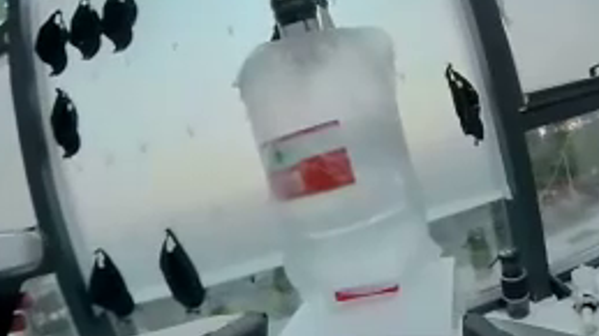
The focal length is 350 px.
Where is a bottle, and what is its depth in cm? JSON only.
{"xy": [320, 98], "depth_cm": 51.1}
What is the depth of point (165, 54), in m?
1.12
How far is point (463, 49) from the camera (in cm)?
118.9
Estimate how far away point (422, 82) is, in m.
1.18
